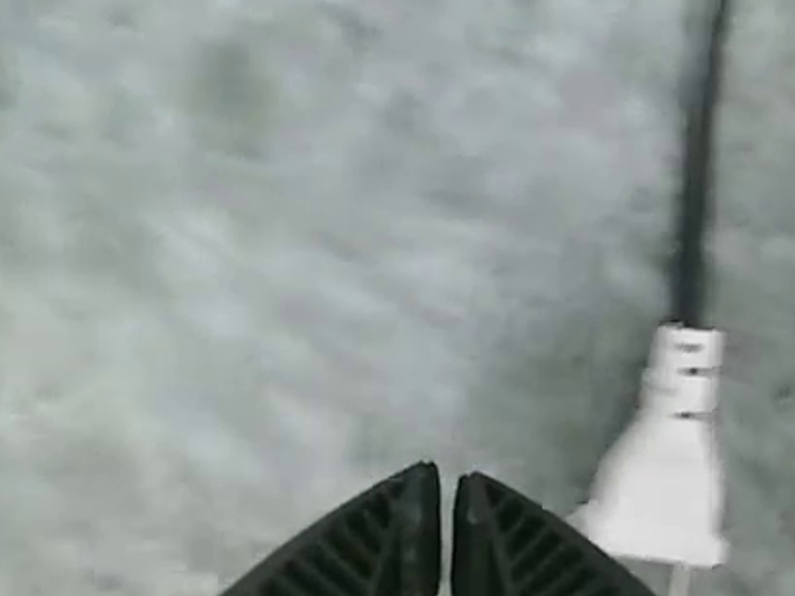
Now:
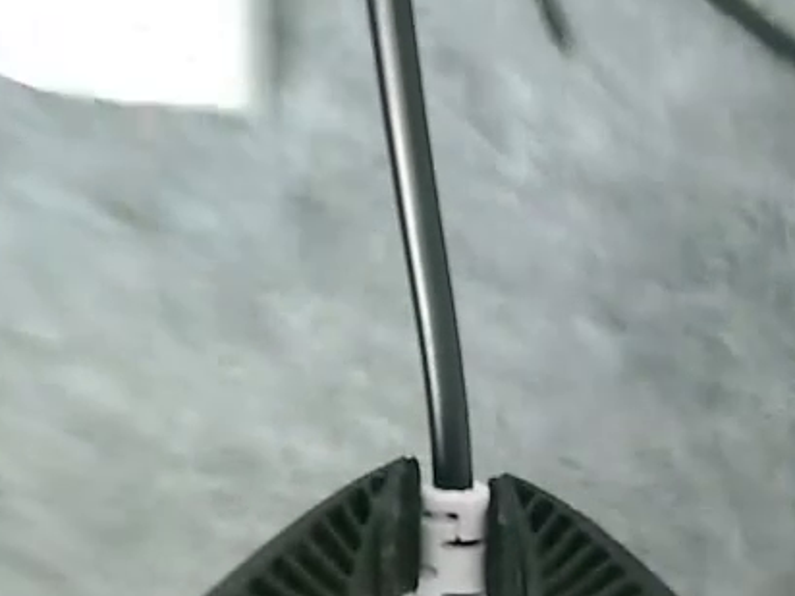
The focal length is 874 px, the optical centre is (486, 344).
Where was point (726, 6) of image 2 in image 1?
out of view
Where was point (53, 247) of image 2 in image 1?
out of view
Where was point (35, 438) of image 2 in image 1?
out of view
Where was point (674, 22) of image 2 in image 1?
out of view
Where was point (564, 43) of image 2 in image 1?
out of view
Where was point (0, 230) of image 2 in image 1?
out of view
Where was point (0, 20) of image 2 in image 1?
out of view
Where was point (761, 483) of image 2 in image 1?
out of view
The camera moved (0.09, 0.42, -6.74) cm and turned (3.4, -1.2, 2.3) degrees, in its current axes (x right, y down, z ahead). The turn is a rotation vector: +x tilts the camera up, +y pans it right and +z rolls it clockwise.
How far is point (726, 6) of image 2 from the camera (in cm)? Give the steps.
In image 1: out of view, so can't triangulate
Depth ≈ 20.9 cm
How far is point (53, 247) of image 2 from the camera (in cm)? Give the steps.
In image 1: out of view, so can't triangulate
Depth ≈ 20.4 cm
